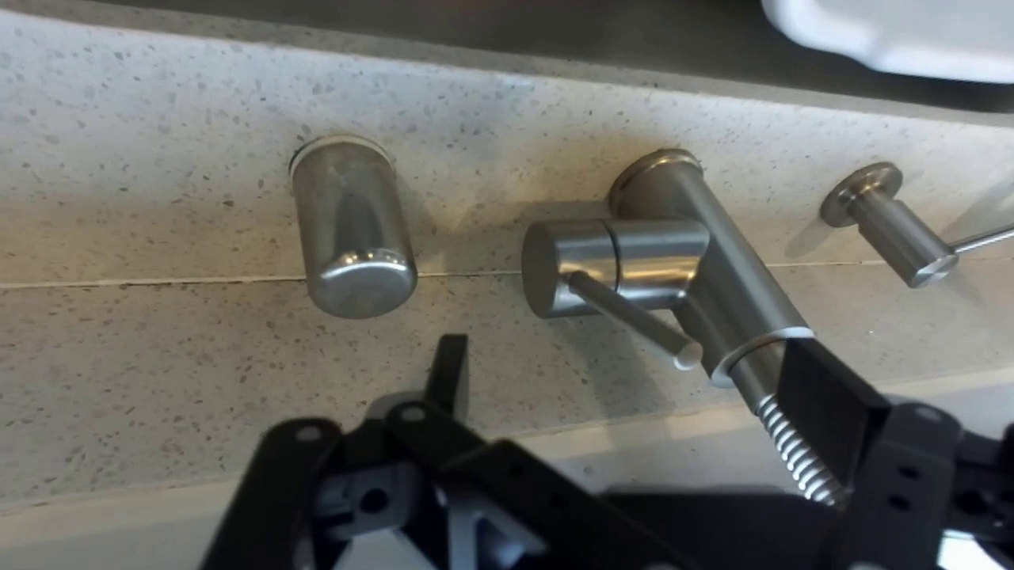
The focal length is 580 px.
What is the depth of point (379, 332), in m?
0.30
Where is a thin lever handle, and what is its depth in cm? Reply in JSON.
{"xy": [634, 315], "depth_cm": 20.7}
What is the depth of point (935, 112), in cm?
35.3
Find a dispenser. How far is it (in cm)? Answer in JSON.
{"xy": [896, 226], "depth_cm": 35.6}
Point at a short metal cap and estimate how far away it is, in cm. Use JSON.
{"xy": [352, 237], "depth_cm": 22.0}
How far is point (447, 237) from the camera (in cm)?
31.1
